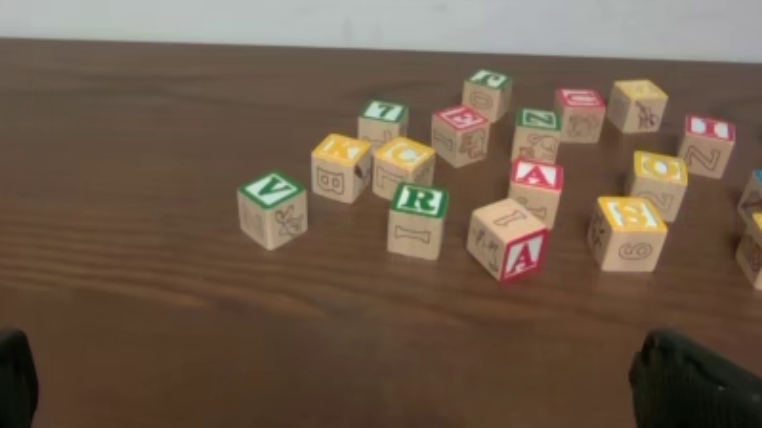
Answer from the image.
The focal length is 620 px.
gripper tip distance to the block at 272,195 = 0.267 m
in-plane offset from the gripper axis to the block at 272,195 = 0.033 m to the left / 0.113 m down
